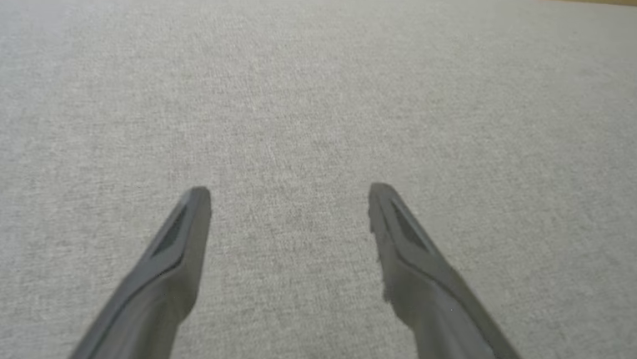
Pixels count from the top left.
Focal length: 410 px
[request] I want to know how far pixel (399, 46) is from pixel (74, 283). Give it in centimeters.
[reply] 23.9 cm
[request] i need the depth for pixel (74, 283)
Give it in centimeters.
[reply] 13.5 cm
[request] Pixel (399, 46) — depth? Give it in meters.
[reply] 0.282 m
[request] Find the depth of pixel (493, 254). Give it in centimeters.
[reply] 17.1 cm
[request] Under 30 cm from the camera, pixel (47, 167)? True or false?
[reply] True
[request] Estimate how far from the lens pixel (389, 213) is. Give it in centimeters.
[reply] 9.5 cm
